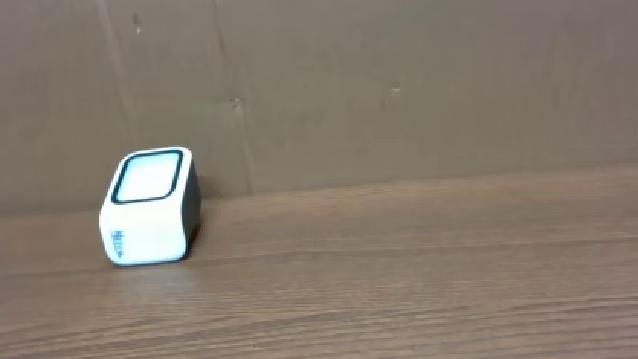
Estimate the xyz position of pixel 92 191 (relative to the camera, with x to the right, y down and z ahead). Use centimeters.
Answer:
(-32.2, 1.8, 68.8)

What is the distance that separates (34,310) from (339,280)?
29.8 cm

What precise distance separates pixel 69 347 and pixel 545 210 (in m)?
0.471

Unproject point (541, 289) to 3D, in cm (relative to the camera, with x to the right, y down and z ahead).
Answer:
(17.8, 8.8, 39.8)

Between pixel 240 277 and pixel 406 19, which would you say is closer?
pixel 240 277

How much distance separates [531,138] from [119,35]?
0.506 metres

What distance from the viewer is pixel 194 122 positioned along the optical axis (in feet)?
2.075

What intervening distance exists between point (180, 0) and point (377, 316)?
420 millimetres

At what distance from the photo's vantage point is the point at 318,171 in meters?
0.638

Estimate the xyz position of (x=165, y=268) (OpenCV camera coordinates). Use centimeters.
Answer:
(-16.1, 9.3, 50.7)

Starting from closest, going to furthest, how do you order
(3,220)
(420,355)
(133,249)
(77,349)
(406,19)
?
(420,355)
(77,349)
(133,249)
(406,19)
(3,220)

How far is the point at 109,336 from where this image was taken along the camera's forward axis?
0.410 meters

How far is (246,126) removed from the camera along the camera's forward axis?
625mm

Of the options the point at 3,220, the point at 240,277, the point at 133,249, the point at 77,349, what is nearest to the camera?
the point at 77,349

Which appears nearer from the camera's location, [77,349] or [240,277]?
[77,349]

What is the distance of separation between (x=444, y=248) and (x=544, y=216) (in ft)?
0.377

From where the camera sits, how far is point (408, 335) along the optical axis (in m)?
0.369

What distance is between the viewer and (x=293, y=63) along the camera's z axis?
0.590 meters

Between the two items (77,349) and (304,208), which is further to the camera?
(304,208)

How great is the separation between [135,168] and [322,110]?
0.231m

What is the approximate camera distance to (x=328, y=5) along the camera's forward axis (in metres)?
0.562

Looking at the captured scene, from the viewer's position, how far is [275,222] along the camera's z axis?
1.867 ft

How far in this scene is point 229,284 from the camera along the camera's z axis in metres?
0.461
